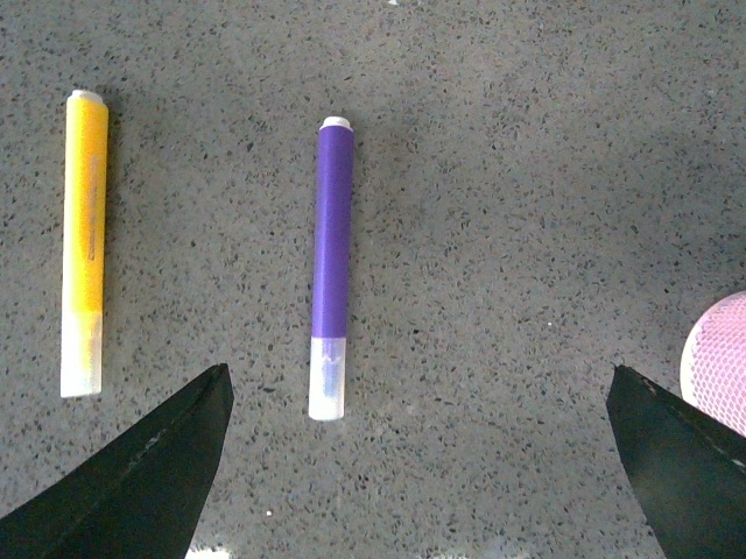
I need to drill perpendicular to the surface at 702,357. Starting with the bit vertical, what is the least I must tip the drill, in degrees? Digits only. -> 87
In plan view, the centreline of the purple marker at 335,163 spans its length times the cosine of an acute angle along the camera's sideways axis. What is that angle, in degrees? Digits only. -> 88
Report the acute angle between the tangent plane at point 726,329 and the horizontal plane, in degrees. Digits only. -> 84
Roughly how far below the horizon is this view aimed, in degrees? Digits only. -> 84
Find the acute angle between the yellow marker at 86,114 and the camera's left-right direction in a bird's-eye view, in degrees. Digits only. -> 90
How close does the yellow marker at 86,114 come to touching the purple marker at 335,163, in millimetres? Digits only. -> 89
